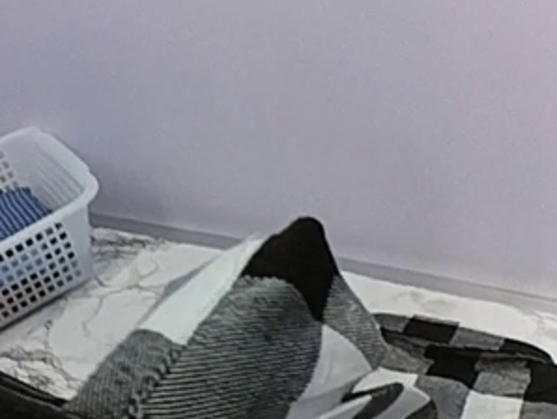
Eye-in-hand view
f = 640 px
Which lies at the greater depth: the surface at <161, 148> or the surface at <531, 279>?
a) the surface at <161, 148>
b) the surface at <531, 279>
Answer: a)
Tell me how far into the scene the surface at <535, 83> sits, measured from the camera.
a) 17 in
b) 3 in
c) 9 in
d) 5 in
Answer: a)
Which has more distance from the camera: the surface at <159, 249> or the surface at <357, 335>?
a) the surface at <357, 335>
b) the surface at <159, 249>
Answer: b)
How much distance lies between the surface at <531, 279> and the surface at <357, 335>, point to point?
a) 76 in
b) 16 in
c) 27 in
d) 45 in
Answer: b)
Could you work out the distance between the surface at <161, 148> and the surface at <313, 266>?
a) 21 in
b) 14 in
c) 9 in
Answer: a)
Say the depth of the surface at <36, 158>.
a) 29 in
b) 62 in
Answer: a)
Say how far the surface at <535, 83> is from the surface at <36, 158>.
a) 6 in
b) 11 in
c) 23 in
Answer: c)
The surface at <313, 266> is less than 14 in from camera, true?
a) No
b) Yes
Answer: b)
